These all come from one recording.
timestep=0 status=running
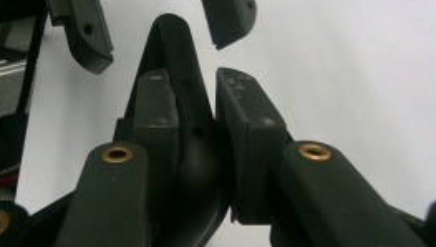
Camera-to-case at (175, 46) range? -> Roughly 12.1 cm from the viewpoint.
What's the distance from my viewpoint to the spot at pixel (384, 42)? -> The spot at pixel (384, 42) sits about 31.2 cm away.
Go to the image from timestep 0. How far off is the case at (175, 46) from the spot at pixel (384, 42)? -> Estimated: 24.6 cm.
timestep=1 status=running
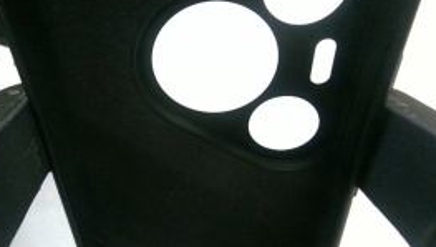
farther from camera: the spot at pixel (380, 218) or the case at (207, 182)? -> The spot at pixel (380, 218).
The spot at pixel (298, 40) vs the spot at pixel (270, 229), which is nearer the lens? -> That's the spot at pixel (298, 40).
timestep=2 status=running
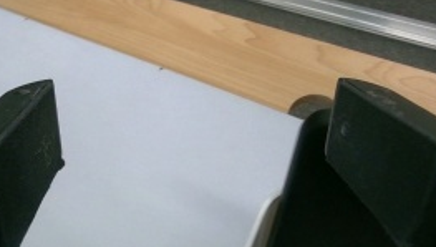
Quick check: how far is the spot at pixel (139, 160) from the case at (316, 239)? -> About 17.2 cm apart.
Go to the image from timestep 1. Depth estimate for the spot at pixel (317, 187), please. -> Estimated at 9.2 cm.
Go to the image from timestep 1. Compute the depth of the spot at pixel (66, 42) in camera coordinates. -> Depth: 6.8 cm.
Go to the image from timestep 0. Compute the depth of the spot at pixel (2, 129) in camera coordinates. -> Approximately 34.5 cm.
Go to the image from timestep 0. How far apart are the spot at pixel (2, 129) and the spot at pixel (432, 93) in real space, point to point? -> The distance is about 38.0 cm.
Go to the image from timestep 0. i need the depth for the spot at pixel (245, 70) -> Somewhere near 31.0 cm.
